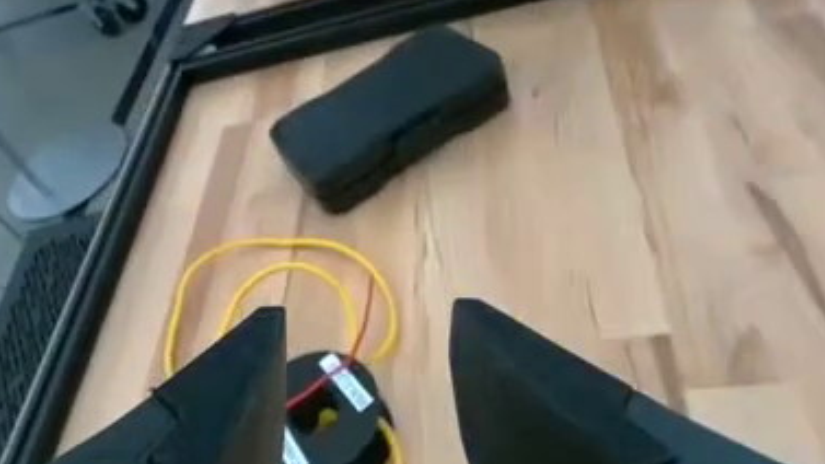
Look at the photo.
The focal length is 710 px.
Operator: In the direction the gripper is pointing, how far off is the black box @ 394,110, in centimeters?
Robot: 38.7 cm
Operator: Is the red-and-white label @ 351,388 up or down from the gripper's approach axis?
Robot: Down
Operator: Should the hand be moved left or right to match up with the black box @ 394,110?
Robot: Right
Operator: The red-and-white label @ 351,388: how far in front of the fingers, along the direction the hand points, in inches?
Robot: 8.2 in
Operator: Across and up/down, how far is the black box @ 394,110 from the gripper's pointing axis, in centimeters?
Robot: 4.7 cm to the right / 4.4 cm down
